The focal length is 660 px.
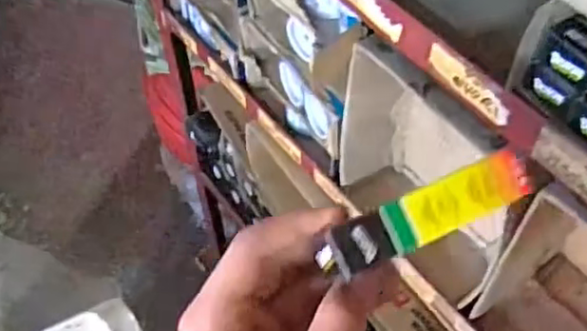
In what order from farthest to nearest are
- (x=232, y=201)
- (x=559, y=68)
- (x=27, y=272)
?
(x=27, y=272)
(x=232, y=201)
(x=559, y=68)

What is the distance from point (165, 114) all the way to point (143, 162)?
48.5 cm

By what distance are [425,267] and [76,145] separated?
53.44 inches

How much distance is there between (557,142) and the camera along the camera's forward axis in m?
0.420

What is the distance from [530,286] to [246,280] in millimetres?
471

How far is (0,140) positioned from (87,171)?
240 millimetres

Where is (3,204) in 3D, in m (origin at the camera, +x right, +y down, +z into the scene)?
(-0.765, 0.104, 1.726)

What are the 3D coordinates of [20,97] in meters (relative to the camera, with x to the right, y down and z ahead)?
(-0.750, -0.187, 1.798)

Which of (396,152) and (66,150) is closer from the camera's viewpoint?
(396,152)

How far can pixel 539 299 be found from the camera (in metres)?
0.677

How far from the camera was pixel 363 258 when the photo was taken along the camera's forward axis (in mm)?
285

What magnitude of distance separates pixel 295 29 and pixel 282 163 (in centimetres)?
18.4

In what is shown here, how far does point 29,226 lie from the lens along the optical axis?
174.4 cm

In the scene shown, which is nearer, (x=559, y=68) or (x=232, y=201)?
(x=559, y=68)

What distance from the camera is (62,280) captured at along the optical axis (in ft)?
5.668

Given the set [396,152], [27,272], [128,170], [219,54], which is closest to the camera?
[396,152]

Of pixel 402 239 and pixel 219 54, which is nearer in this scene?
pixel 402 239

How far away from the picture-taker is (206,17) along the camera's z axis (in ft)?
2.860

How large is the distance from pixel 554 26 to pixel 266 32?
39.6cm

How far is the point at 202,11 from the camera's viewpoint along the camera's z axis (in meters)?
0.873

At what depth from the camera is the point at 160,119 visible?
4.766 feet

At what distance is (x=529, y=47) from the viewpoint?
416 mm

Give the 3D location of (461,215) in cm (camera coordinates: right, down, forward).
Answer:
(7.6, 2.3, 29.9)
